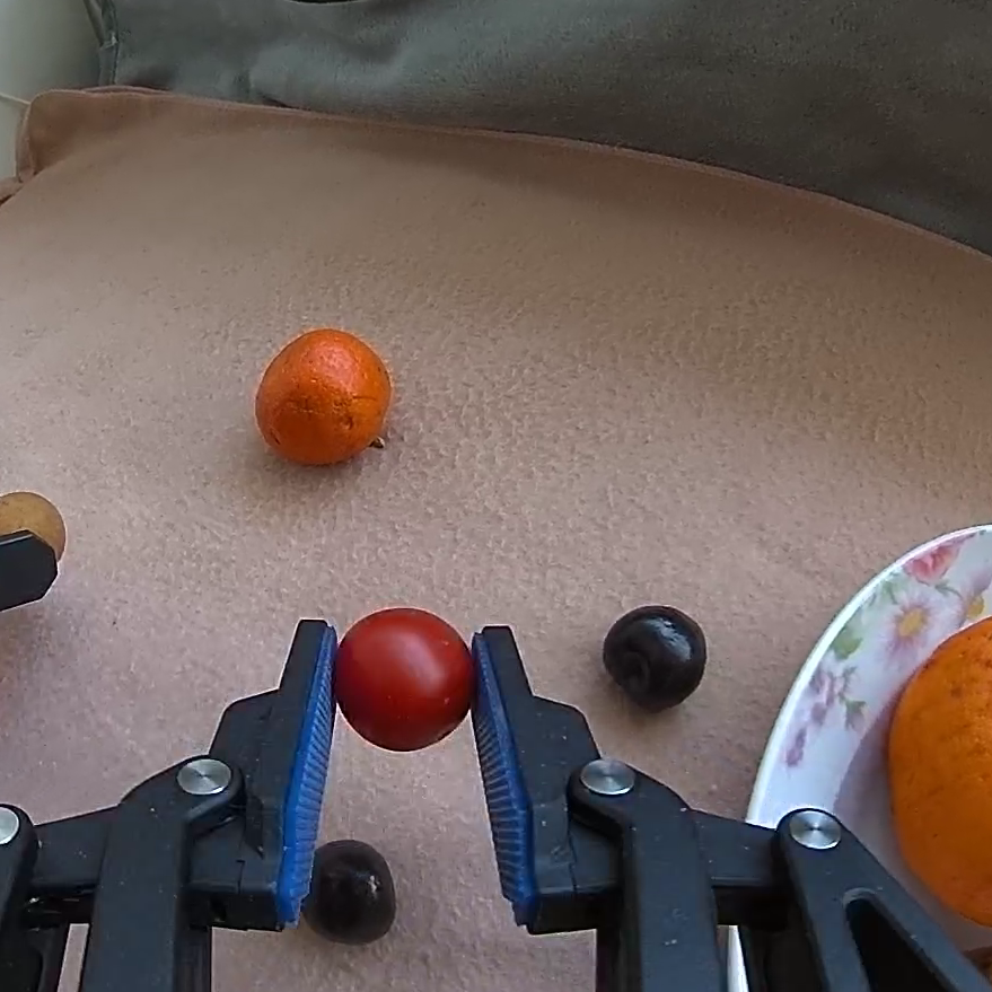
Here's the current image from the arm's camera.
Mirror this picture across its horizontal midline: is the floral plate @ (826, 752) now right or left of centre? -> Right
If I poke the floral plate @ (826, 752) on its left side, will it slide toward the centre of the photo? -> No
